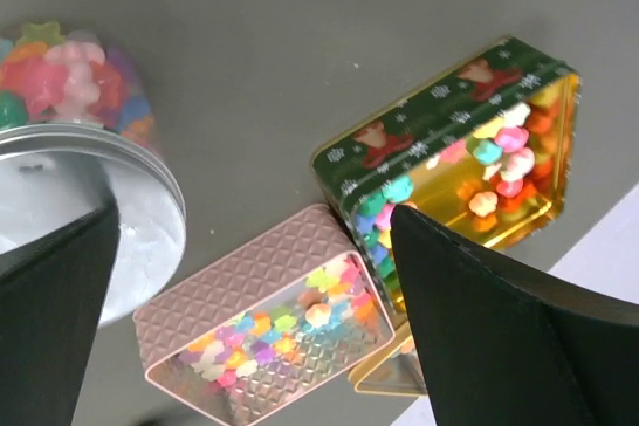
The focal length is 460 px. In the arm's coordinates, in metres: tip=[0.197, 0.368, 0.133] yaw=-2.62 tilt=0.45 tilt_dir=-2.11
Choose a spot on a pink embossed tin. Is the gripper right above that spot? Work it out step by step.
Pink embossed tin: pixel (283, 314)
Spot straight below the gripper: (165, 59)
Offset right in the image ≈ 0.073 m
Offset up in the image ≈ -0.256 m
Image right, in the arm's axes = (cos(yaw), sin(yaw)) = (cos(-2.62), sin(-2.62)) = (-0.867, -0.498)
Image up, in the arm's axes = (-sin(yaw), cos(yaw)) = (0.498, -0.867)
Move = offset right × image right + offset up × image up = 0.073 × (-0.867, -0.498) + (-0.256) × (0.498, -0.867) = (-0.191, 0.186) m
New position = tip + move = (0.197, 0.368) + (-0.191, 0.186) = (0.006, 0.554) m
Distance to move = √((-0.191)² + 0.186²) = 0.267 m
Lined up (within 0.02 m)? 0.267 ≥ 0.02, so no
